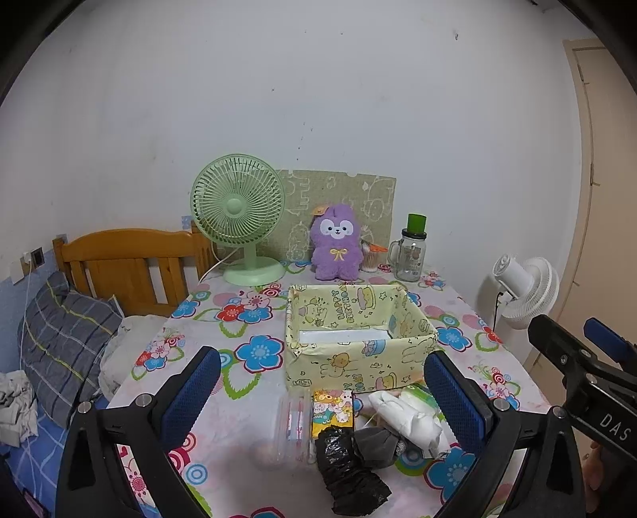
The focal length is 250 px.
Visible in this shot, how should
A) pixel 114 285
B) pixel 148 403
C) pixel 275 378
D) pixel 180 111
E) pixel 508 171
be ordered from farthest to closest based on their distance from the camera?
pixel 114 285 > pixel 508 171 > pixel 180 111 > pixel 275 378 > pixel 148 403

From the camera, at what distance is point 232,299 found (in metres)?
0.538

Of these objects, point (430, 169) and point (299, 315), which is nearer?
point (299, 315)

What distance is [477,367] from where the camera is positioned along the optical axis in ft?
1.140

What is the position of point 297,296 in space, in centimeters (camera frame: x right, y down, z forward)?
(-3.9, 2.9, 40.0)

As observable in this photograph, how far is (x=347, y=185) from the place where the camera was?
692mm

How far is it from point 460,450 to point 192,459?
325 mm

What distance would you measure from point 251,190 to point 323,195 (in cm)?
28.1

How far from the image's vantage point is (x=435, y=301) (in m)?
0.567

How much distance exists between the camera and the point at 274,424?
0.867 ft

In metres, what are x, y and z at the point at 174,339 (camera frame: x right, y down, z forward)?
(-0.267, 0.111, 0.381)

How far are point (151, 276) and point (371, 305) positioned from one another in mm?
808

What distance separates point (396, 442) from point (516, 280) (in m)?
0.755

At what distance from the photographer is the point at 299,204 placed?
71.0cm

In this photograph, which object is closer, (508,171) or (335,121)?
(335,121)

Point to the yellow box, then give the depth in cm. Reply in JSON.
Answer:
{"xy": [358, 343], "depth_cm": 27.2}

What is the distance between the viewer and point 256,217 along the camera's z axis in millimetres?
505

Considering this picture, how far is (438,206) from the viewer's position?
72.3cm
